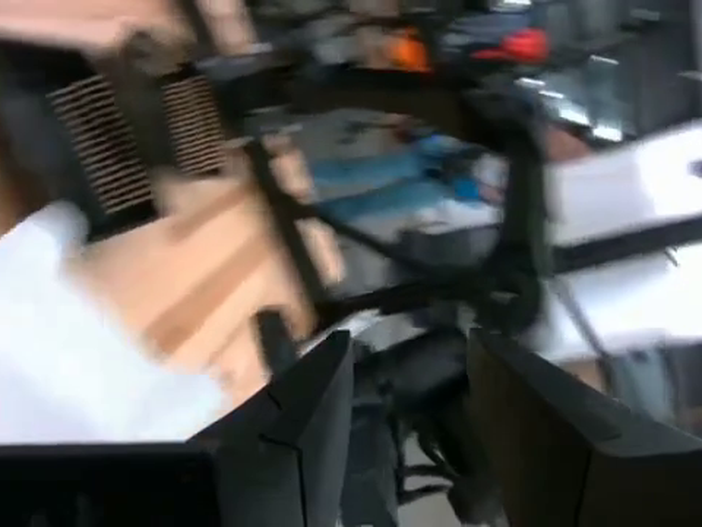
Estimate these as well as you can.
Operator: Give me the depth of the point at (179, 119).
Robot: 23.0 in
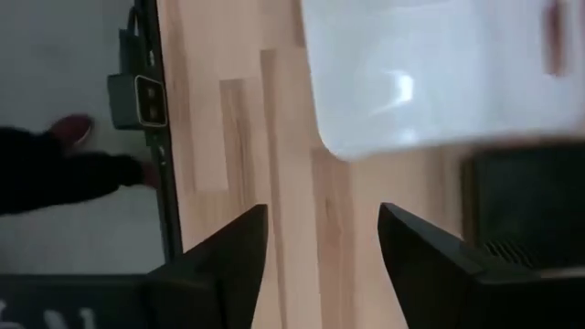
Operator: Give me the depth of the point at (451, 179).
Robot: 11.1 in
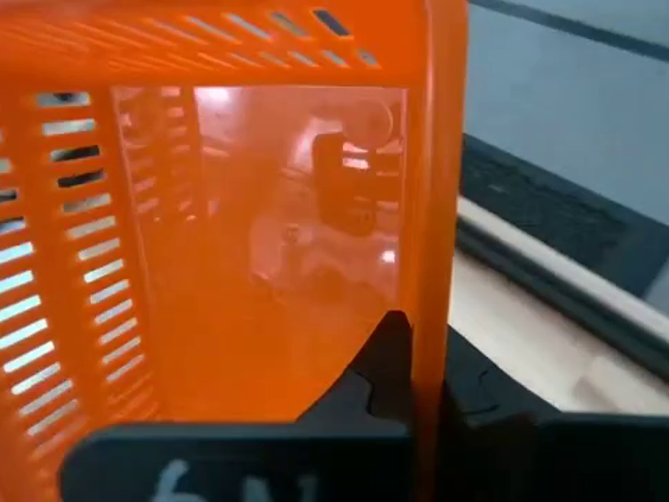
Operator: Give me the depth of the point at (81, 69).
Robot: 7.1 in
